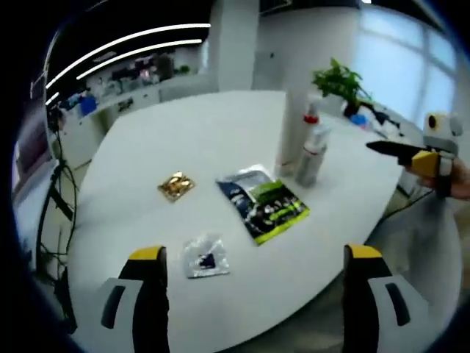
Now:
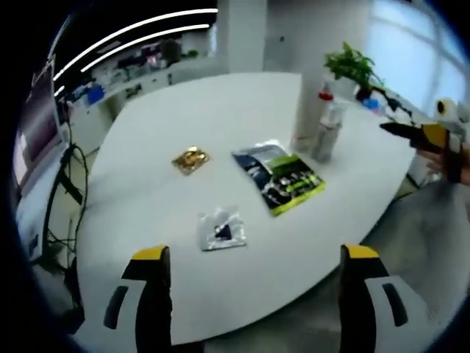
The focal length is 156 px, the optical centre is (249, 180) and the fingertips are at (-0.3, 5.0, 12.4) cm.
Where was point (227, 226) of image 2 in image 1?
[211, 255]
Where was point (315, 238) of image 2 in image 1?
[299, 265]
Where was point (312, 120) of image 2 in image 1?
[296, 144]
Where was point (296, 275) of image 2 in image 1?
[280, 300]
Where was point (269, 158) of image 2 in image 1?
[253, 185]
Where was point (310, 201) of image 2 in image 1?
[294, 228]
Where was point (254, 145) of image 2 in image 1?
[238, 171]
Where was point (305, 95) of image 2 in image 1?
[289, 118]
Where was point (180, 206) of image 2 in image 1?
[165, 233]
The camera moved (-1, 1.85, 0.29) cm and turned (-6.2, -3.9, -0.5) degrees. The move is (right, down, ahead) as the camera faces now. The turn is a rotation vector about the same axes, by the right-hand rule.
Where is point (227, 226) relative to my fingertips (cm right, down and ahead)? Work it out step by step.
Same point in image 1: (211, 255)
Lens distortion: small
Without the rotation = (211, 255) rotated by (6.2, 3.9, 0.5) degrees = (223, 234)
Parallax in y = 234 − 226 = 8 px, too small to triangulate
Estimated depth ≈ 20.7 cm
Right of the camera ≈ -3.0 cm
Down from the camera ≈ 6.3 cm
Offset = (right, down, depth) − fingertips = (-3.0, 6.3, 20.7) − (-0.3, 5.0, 12.4) = (-2.7, 1.3, 8.3) cm
Between the fingers? no
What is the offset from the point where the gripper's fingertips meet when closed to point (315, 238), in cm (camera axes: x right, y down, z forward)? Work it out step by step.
Same point in image 1: (299, 265)
Lens distortion: too large to triangulate
Estimated depth ≈ 19.6 cm
Right of the camera ≈ 9.2 cm
Down from the camera ≈ 8.1 cm
Offset = (right, down, depth) − fingertips = (9.2, 8.1, 19.6) − (-0.3, 5.0, 12.4) = (9.5, 3.1, 7.2) cm
Between the fingers? no
